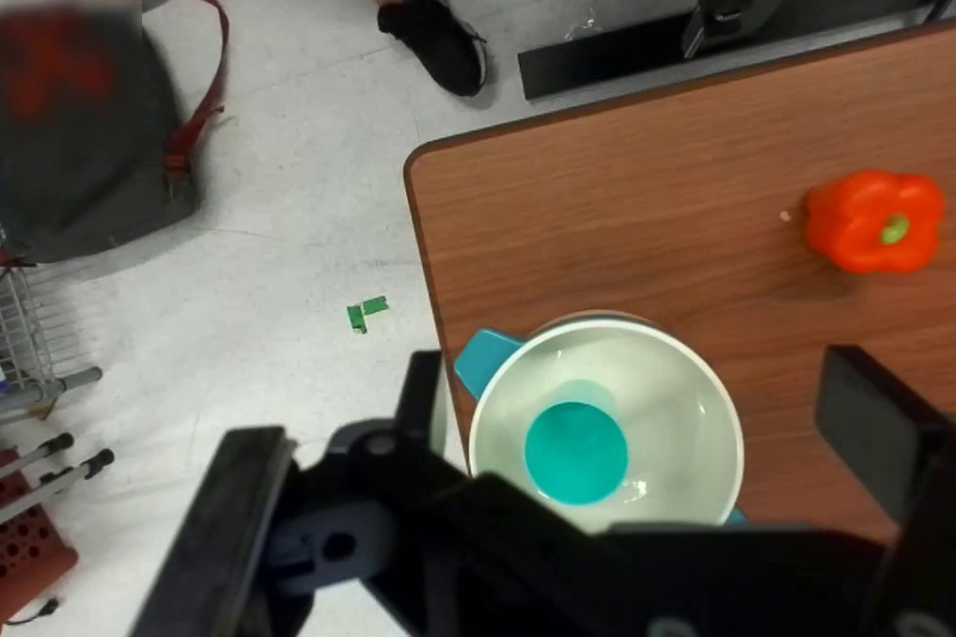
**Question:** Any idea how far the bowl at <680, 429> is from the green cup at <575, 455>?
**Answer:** Roughly 0.058 metres in a straight line.

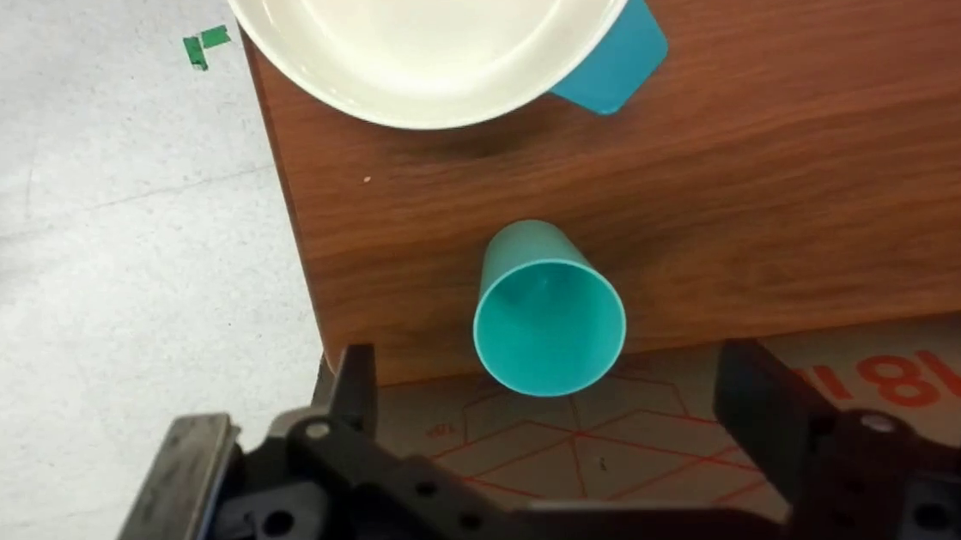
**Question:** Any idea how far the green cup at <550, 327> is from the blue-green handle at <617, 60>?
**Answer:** Roughly 0.104 metres in a straight line.

